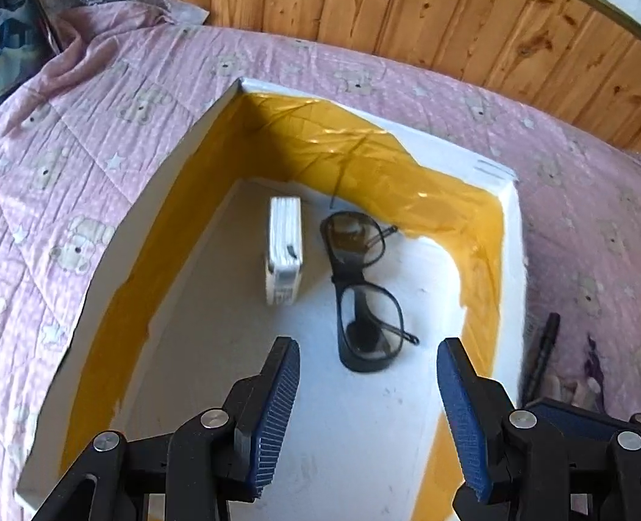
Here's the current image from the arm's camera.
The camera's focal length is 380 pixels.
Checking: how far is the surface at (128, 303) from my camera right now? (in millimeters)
217 mm.

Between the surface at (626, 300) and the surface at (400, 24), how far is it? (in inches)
Around 19.3 in.

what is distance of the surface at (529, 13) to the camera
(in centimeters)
I'd say 38.3 cm.

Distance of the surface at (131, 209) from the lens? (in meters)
Roughly 0.190 m from the viewpoint.

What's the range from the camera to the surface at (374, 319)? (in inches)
Depth: 11.6 in.

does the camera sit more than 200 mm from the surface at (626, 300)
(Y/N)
Y

